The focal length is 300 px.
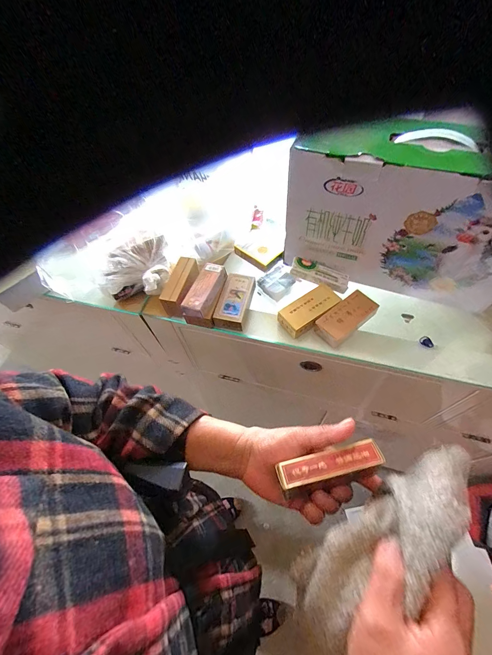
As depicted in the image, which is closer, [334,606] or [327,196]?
[334,606]

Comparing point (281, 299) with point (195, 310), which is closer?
point (195, 310)

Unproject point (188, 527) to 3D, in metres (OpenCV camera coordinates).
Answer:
(-0.069, 0.241, 0.357)

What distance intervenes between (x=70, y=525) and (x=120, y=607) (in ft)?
0.194

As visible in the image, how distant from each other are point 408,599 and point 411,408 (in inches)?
18.89

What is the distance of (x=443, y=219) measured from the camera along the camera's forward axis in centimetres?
40.2

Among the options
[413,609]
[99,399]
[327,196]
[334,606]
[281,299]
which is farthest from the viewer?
[281,299]

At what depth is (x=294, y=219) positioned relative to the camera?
1.640ft

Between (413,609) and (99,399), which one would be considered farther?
(99,399)

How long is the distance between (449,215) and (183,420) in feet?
1.408

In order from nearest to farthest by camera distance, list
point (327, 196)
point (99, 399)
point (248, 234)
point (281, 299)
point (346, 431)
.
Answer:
point (346, 431) → point (99, 399) → point (327, 196) → point (281, 299) → point (248, 234)

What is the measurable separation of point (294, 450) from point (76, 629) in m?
0.208

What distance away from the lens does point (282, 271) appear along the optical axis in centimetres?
55.7

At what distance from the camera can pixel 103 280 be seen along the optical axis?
52.5cm

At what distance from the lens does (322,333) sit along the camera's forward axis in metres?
0.493

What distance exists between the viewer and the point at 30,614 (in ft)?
0.471

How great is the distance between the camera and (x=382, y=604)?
0.683ft

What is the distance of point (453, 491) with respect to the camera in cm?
24.7

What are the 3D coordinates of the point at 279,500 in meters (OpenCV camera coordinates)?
(0.036, 0.186, 0.320)

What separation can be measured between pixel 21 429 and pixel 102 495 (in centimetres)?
7.4

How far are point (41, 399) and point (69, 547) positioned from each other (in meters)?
0.130

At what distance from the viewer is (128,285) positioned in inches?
21.76

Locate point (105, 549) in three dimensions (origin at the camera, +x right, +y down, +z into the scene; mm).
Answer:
(-91, 145, 193)
